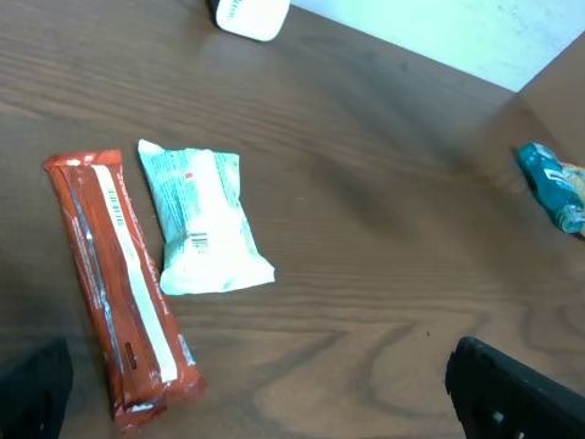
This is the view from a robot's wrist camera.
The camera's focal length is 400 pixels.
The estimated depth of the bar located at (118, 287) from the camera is 21.9cm.
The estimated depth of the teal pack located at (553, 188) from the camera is 65.7cm.
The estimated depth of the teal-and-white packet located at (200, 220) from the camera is 25.1cm.
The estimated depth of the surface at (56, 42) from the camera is 32.0cm.
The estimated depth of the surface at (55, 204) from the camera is 24.2cm.
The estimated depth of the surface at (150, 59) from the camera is 37.2cm.
